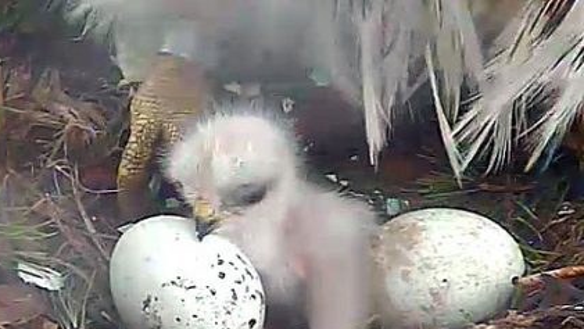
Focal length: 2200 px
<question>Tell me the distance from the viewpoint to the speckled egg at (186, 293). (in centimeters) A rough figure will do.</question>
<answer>around 81 cm</answer>
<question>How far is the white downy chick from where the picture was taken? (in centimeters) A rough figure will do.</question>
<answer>around 86 cm</answer>
